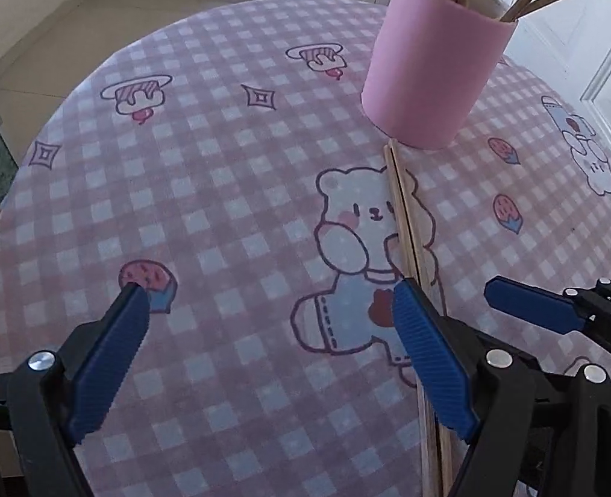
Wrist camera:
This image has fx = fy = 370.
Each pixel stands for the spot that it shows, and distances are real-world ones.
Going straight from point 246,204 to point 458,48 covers 15.1 centimetres.
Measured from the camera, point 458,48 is 17.7 centimetres away.
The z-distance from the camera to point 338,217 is 20.9 centimetres.
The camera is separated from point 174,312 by 16.6 centimetres.
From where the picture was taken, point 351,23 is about 32.5 centimetres away.
